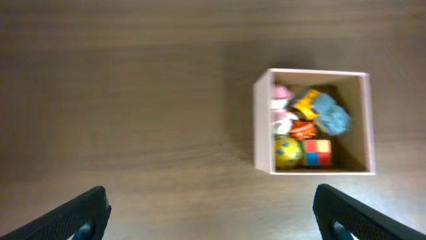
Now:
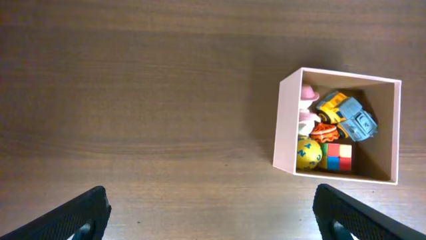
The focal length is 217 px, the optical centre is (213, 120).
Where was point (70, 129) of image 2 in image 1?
[51, 150]
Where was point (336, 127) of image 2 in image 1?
[312, 124]
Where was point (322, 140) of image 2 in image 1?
[299, 137]
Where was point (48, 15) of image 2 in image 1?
[21, 39]
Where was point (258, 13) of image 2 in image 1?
[228, 20]
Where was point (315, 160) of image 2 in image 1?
[294, 158]
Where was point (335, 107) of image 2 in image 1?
[309, 103]
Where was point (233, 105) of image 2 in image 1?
[211, 111]
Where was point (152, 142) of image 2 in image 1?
[134, 155]
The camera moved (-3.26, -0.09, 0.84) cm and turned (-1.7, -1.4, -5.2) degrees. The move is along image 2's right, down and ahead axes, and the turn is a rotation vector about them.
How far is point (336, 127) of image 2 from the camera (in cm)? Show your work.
Same point in image 1: (312, 124)
Lens distortion: small
Corrected for the turn = (312, 124) rotated by (1.7, 1.4, 5.2) degrees = (318, 127)
Parallax in x = 318 - 336 = -18 px
Pixels from centre = 318 - 213 = 105 px
Depth = (focal length * move right - pixels from centre * move ahead) / parallax = (217 * (-3.26) - 105 * 0.84) / (-18) = (-707.42 - 88.2) / (-18) = -795.62 / (-18) = 44.2 cm
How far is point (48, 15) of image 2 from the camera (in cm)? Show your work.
Same point in image 1: (21, 39)
Lens distortion: small
Corrected for the turn = (21, 39) rotated by (1.7, 1.4, 5.2) degrees = (36, 17)
Parallax in x = 36 - 48 = -12 px
Pixels from centre = 36 - 213 = -177 px
Depth = (focal length * move right - pixels from centre * move ahead) / parallax = (217 * (-3.26) - (-177) * 0.84) / (-12) = (-707.42 - (-148.68)) / (-12) = -558.74 / (-12) = 46.6 cm
